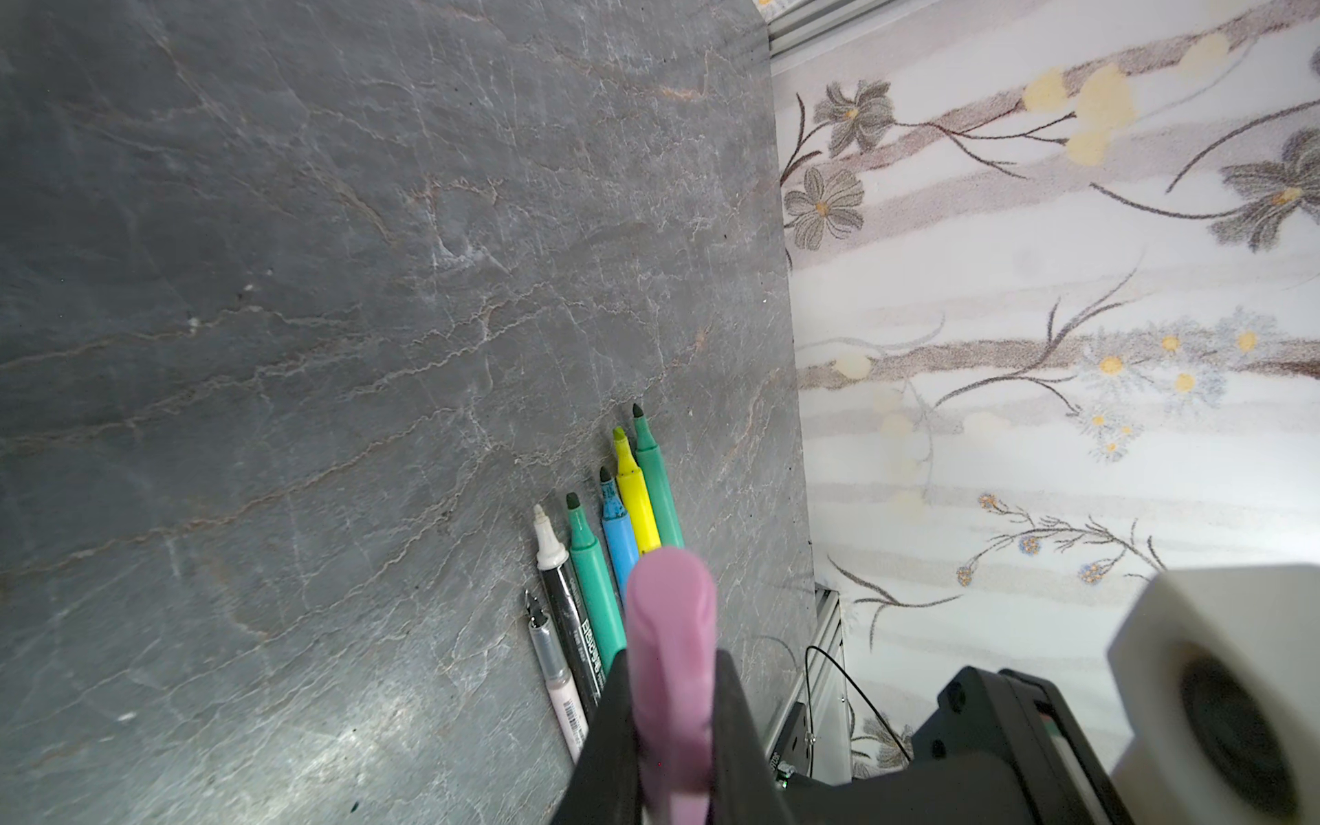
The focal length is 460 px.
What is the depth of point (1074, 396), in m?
0.520
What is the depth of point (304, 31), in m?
0.144
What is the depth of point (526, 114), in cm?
22.1
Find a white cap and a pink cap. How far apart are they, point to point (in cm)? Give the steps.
White cap: pixel (552, 554), depth ≈ 20.7 cm
Pink cap: pixel (685, 665), depth ≈ 7.4 cm
Gap across the image ≈ 6.1 cm
Depth gap = 20.7 - 7.4 = 13.3 cm
Total distance = √(gap across the image² + depth gap²) = √(6.1² + 13.3²) = 14.6 cm
